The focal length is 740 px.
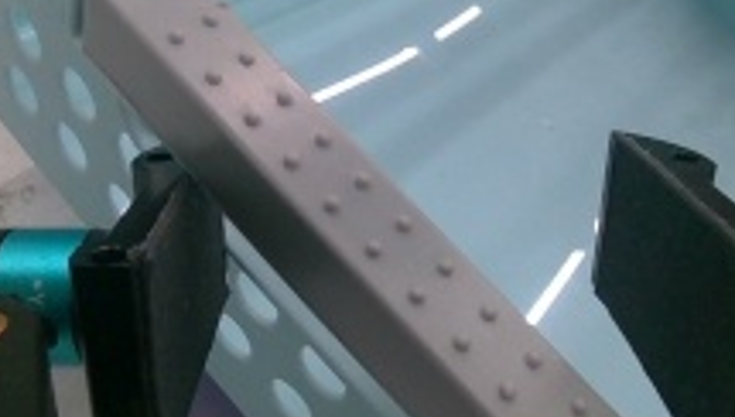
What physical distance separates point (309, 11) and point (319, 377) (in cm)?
15.1

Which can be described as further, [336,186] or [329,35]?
[329,35]

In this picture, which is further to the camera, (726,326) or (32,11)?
(32,11)

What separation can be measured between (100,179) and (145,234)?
0.085 meters

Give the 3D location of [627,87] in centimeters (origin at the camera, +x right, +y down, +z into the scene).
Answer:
(9.7, -4.6, 27.8)

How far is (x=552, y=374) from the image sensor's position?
77 millimetres

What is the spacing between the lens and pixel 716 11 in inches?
12.51

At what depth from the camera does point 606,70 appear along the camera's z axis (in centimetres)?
27.9

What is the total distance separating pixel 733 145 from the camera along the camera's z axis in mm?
282

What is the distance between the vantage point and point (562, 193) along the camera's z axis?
23.7cm

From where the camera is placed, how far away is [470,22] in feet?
0.878

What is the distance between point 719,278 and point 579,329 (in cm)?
13.2

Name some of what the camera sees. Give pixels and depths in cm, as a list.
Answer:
- grey studded handle [377, 268]: 7.5 cm

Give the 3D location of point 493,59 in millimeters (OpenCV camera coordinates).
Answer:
(44, -52, 260)

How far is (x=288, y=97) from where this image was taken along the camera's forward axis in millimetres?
83

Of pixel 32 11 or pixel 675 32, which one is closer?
pixel 32 11

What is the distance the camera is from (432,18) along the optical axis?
0.855ft

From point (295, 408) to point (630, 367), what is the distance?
116 mm
